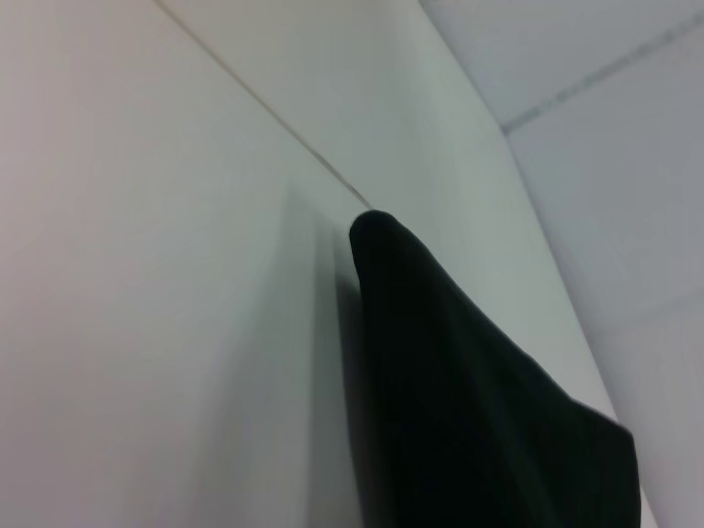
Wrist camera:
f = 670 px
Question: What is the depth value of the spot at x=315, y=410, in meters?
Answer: 0.228 meters.

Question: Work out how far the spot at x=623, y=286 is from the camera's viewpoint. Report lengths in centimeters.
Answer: 85.2 centimeters.

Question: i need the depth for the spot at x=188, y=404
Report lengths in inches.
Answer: 7.0 inches.

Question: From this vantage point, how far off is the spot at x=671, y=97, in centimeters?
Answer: 90.2 centimeters.

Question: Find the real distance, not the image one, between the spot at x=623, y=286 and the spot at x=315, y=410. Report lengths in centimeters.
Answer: 72.1 centimeters.

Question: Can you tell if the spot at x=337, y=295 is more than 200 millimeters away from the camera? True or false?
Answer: True.

